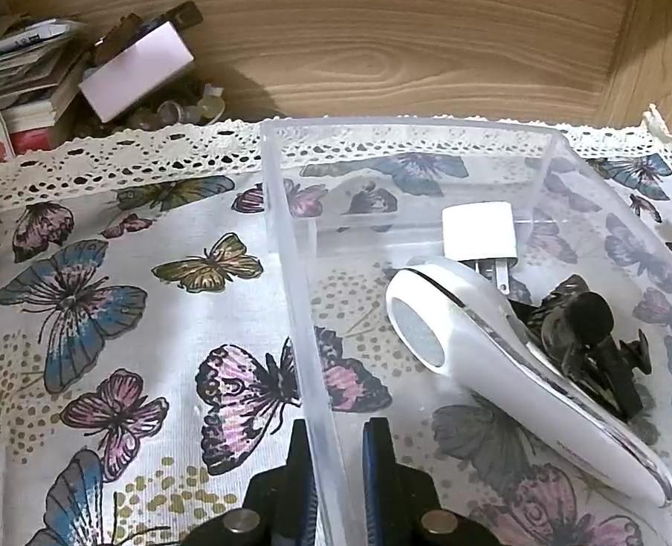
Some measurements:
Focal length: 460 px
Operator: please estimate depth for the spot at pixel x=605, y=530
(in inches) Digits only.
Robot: 5.5
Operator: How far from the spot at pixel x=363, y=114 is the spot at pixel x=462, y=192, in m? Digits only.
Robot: 0.200
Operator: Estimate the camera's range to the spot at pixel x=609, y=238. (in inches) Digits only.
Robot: 7.4
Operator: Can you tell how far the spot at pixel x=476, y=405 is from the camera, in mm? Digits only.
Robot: 185
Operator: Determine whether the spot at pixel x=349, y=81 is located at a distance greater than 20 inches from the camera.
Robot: no
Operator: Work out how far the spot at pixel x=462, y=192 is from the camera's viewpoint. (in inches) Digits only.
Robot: 9.2
